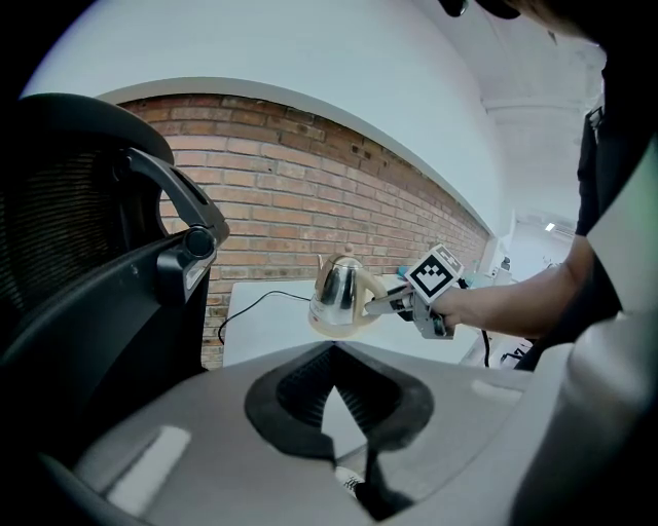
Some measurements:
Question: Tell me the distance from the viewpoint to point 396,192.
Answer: Close to 80.7cm.

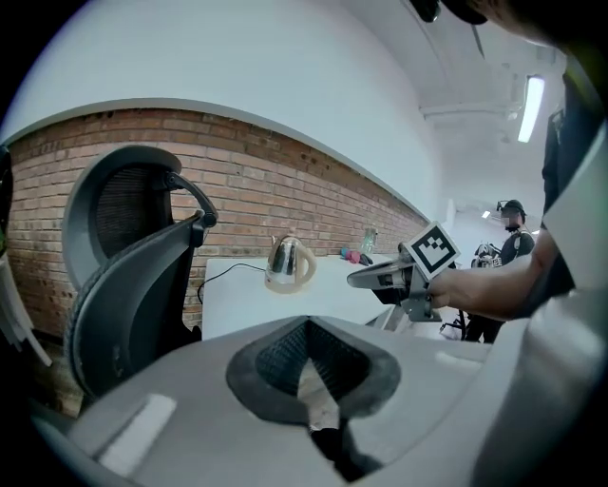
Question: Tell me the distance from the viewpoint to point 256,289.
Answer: Close to 50.3cm.

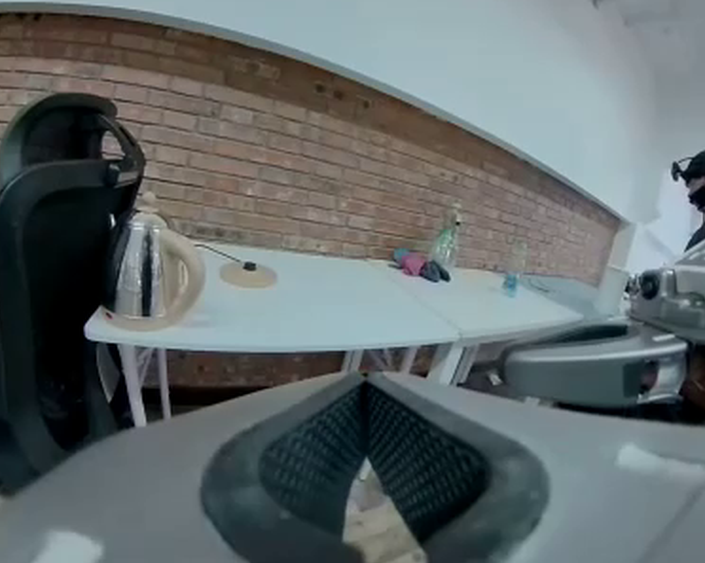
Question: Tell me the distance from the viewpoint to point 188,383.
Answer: Close to 114.0cm.

